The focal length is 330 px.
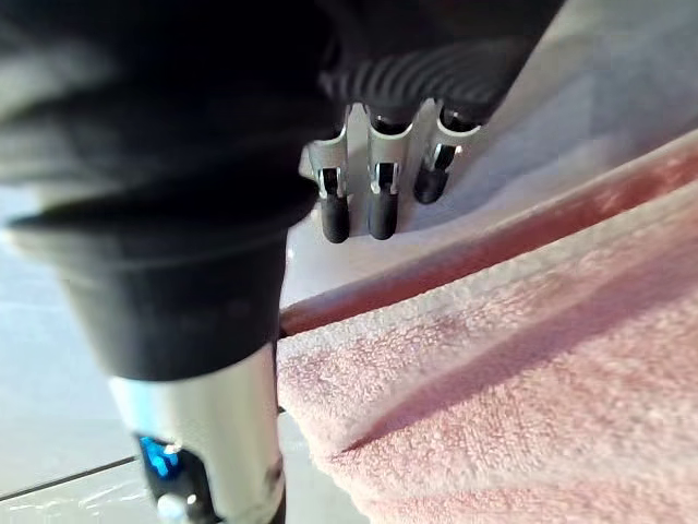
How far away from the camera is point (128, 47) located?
3.9 cm

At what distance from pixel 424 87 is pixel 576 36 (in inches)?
3.81

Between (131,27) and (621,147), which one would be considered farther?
(621,147)

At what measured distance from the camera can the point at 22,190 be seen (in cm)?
4.9

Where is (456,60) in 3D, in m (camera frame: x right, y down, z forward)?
(0.024, -0.045, 0.069)

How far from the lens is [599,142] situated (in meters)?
0.132

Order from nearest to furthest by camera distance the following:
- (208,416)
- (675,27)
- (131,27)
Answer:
(131,27) → (208,416) → (675,27)

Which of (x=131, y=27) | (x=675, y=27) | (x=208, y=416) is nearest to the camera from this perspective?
(x=131, y=27)

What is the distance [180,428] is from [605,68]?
181 mm

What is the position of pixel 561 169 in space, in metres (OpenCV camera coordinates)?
(0.089, -0.042, 0.133)

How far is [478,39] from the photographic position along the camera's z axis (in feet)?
0.212

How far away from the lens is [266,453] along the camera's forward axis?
2.94 inches

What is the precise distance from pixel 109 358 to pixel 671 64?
203mm

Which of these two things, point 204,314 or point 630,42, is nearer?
point 204,314

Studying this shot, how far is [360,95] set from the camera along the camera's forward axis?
70 millimetres

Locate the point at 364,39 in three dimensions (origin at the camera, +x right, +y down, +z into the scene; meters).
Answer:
(0.005, -0.044, 0.062)

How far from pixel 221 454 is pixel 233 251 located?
0.041m

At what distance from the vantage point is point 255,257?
5.8 cm

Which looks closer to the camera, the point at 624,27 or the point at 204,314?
the point at 204,314

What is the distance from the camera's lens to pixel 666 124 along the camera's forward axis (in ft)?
0.424

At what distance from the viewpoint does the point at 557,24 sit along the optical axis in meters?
0.122

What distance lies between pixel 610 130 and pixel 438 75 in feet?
0.344
